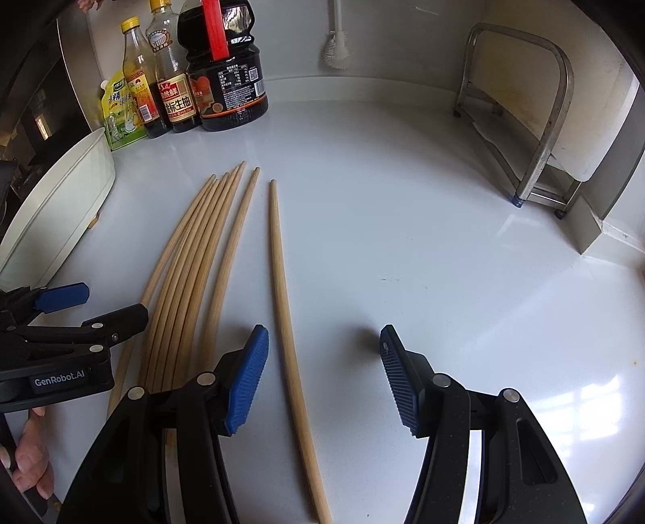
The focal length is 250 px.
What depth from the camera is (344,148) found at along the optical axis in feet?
0.734

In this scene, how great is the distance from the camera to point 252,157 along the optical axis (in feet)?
0.734

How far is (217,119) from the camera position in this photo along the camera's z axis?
25.7 centimetres

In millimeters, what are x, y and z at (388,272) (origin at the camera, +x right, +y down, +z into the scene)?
(39, -1, 146)

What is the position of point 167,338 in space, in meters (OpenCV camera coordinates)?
(-0.094, 0.038, 0.124)

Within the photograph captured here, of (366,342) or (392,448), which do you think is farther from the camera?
(366,342)

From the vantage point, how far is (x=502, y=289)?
13.5 centimetres

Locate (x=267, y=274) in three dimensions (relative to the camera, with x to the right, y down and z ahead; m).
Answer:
(-0.035, 0.000, 0.149)

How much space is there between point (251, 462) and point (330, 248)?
133 mm

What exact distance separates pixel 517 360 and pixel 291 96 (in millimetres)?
418

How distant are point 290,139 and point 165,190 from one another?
14.5cm

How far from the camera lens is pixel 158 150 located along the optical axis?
0.902 feet

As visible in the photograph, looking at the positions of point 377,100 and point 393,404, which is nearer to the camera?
point 393,404

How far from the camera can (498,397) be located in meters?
0.063

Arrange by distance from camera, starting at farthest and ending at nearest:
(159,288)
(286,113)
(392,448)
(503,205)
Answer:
(286,113) → (503,205) → (159,288) → (392,448)

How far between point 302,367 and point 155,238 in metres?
0.162

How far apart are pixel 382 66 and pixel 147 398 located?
42.1 centimetres

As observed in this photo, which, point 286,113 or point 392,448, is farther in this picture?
point 286,113

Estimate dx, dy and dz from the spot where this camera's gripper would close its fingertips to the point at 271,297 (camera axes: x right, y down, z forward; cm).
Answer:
(-3.1, -2.3, 1.1)

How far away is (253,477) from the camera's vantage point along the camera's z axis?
0.087 meters

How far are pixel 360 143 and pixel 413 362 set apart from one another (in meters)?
0.220

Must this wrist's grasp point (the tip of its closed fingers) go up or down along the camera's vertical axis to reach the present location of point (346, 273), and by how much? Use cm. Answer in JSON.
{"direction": "up", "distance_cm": 3.7}

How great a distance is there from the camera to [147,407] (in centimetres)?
5.6

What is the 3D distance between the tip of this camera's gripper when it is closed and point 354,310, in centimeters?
2.3

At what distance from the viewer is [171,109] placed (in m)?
0.255

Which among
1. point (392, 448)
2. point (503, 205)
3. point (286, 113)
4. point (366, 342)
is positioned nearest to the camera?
point (392, 448)

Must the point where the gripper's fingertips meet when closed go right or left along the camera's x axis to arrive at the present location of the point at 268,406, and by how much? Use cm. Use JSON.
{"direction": "left", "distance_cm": 2.9}
